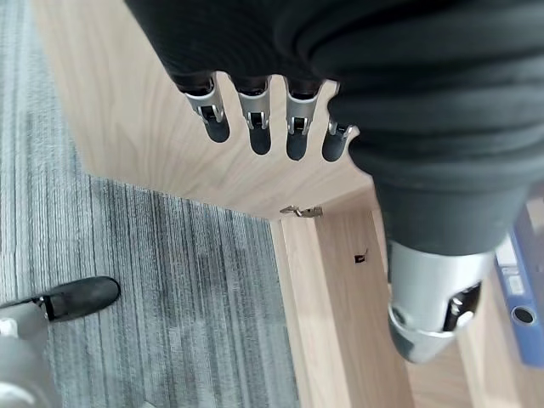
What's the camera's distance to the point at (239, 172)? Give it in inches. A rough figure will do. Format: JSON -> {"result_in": 17}
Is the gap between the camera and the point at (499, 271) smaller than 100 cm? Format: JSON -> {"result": true}
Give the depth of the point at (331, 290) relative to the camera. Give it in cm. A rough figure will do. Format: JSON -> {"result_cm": 69}
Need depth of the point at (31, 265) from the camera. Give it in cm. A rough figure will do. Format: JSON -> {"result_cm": 47}
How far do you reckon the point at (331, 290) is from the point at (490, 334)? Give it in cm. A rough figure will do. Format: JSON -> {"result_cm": 36}
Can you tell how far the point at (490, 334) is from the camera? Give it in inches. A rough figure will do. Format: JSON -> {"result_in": 14}
